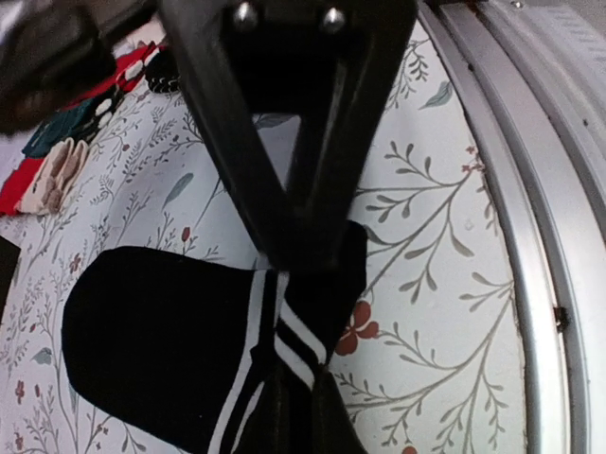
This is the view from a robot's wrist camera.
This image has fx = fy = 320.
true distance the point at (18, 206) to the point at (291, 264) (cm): 33.6
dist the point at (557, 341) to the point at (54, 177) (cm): 35.4
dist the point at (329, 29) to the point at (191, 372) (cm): 11.9
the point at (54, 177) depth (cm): 23.4
